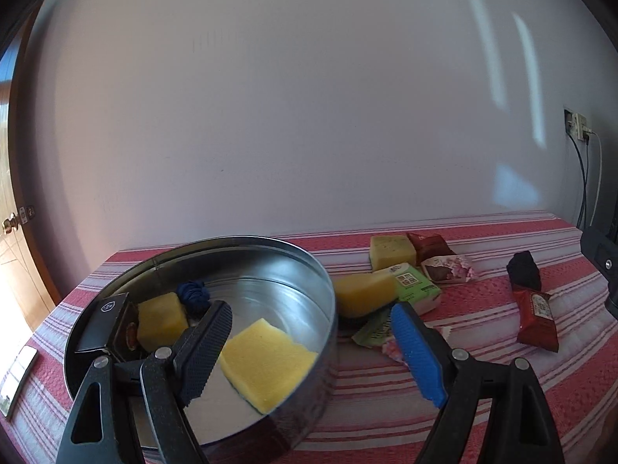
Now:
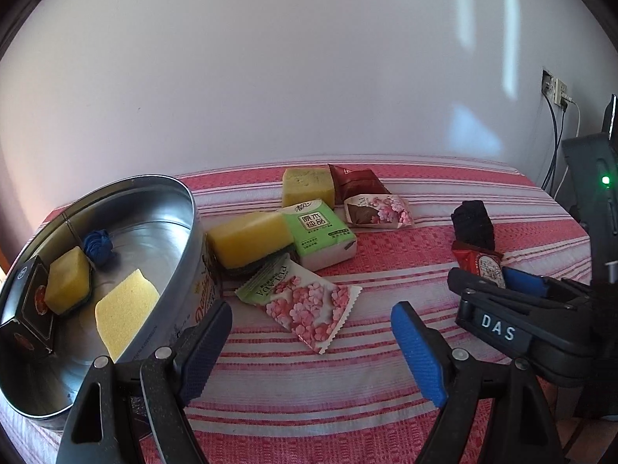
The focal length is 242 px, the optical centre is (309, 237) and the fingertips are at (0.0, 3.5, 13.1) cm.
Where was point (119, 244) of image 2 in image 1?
[214, 295]
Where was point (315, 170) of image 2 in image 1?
[395, 237]
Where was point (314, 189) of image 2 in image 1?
[400, 254]
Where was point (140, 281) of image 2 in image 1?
[268, 328]
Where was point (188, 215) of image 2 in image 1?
[293, 274]
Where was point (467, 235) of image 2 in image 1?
[520, 280]
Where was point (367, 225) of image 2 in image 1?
[443, 281]
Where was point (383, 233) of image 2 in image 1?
[455, 286]
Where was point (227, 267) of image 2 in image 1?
[349, 317]
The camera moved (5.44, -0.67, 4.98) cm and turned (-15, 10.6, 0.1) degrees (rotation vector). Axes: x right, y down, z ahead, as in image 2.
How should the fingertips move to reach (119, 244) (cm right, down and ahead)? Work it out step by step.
Match in image 1: (214, 295)
Lens distortion: too large to triangulate
Depth by eye: about 21.9 cm
Right of the camera: about -22.3 cm
Down from the camera: about 0.8 cm
From the fingertips = (right, down, depth) - fingertips = (-22.3, 0.8, 21.9) - (0.0, 3.5, 13.1) = (-22.3, -2.7, 8.8) cm
Between the fingers? no
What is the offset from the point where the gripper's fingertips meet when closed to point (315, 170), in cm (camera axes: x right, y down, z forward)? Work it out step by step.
Match in image 1: (395, 237)
Lens distortion: too large to triangulate
Depth by eye: about 27.9 cm
Right of the camera: about 0.6 cm
Down from the camera: about -8.0 cm
From the fingertips = (right, down, depth) - fingertips = (0.6, -8.0, 27.9) - (0.0, 3.5, 13.1) = (0.6, -11.5, 14.8) cm
Between the fingers? no
